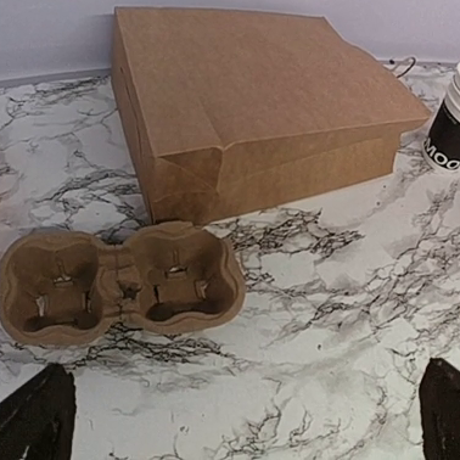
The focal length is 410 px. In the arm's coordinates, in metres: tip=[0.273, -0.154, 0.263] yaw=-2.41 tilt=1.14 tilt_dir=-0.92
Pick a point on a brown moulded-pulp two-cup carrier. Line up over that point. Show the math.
Brown moulded-pulp two-cup carrier: at (174, 280)
Going straight down, the gripper lands at: (194, 441)
Gap right in the picture ≈ -0.025 m
Gap up in the picture ≈ 0.149 m
Picture right, in the arm's axes = (cos(yaw), sin(yaw)) = (cos(-2.41), sin(-2.41)) = (-0.744, -0.668)
Picture up, in the arm's axes = (-sin(yaw), cos(yaw)) = (0.668, -0.744)
Move = gap right × picture right + gap up × picture up = -0.025 × (-0.744, -0.668) + 0.149 × (0.668, -0.744) = (0.118, -0.094) m
New position = tip + move = (0.273, -0.154) + (0.118, -0.094) = (0.391, -0.248) m
Length of the move = √(0.118² + (-0.094)²) = 0.151 m
Already lined up (within 0.02 m)? 0.151 ≥ 0.02, so no
